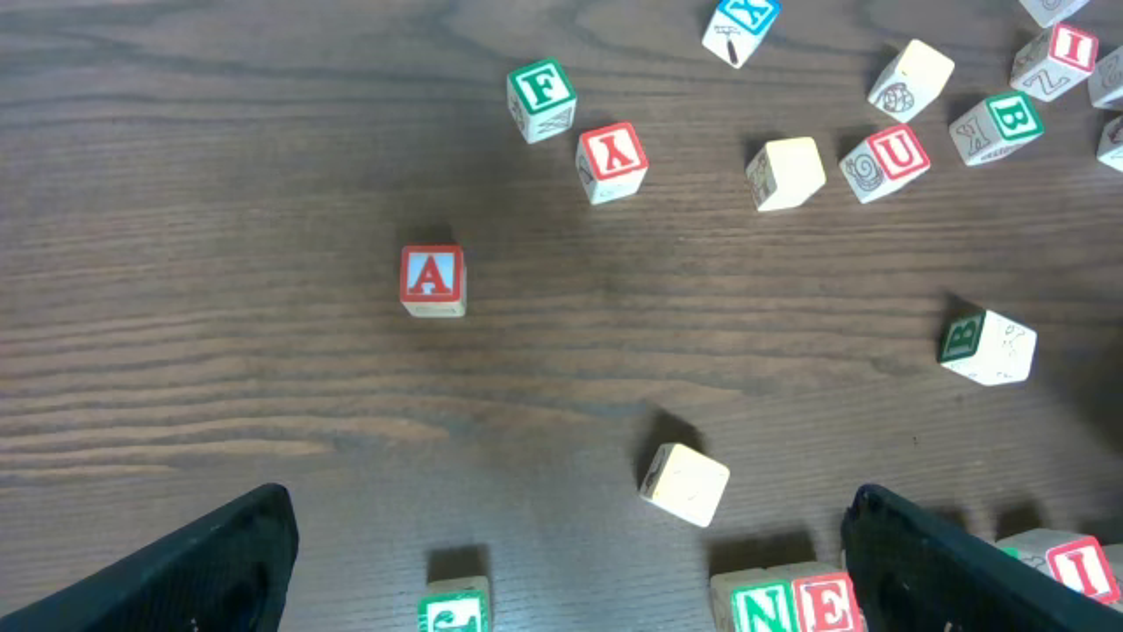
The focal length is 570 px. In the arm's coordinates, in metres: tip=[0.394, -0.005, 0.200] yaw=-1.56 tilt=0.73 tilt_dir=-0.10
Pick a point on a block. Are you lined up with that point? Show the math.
Block: pixel (915, 78)
Where the gripper would land if lowered vertically: (523, 489)
Error right in the picture ≈ 0.229 m
Error up in the picture ≈ 0.239 m
Picture right, in the arm's axes = (cos(yaw), sin(yaw)) = (cos(-1.56), sin(-1.56)) = (0.011, -1.000)
Picture up, in the arm's axes = (-sin(yaw), cos(yaw)) = (1.000, 0.011)
Move = error right × picture right + error up × picture up = 0.229 × (0.011, -1.000) + 0.239 × (1.000, 0.011) = (0.242, -0.226) m
Goal = tip + move = (0.394, -0.005) + (0.242, -0.226) = (0.636, -0.231) m
Length of the move = √(0.242² + (-0.226)²) = 0.331 m
Lined up (within 0.02 m)? 0.331 ≥ 0.02, so no
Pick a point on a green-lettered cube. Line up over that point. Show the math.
Green-lettered cube: pixel (988, 343)
Where the gripper would land if lowered vertically: (523, 489)
Error right in the picture ≈ 0.247 m
Error up in the picture ≈ 0.076 m
Picture right, in the arm's axes = (cos(yaw), sin(yaw)) = (cos(-1.56), sin(-1.56)) = (0.011, -1.000)
Picture up, in the arm's axes = (-sin(yaw), cos(yaw)) = (1.000, 0.011)
Move = error right × picture right + error up × picture up = 0.247 × (0.011, -1.000) + 0.076 × (1.000, 0.011) = (0.079, -0.246) m
Goal = tip + move = (0.394, -0.005) + (0.079, -0.246) = (0.473, -0.251) m
Length of the move = √(0.079² + (-0.246)²) = 0.258 m
Lined up before the move (within 0.02 m)? 0.258 ≥ 0.02, so no
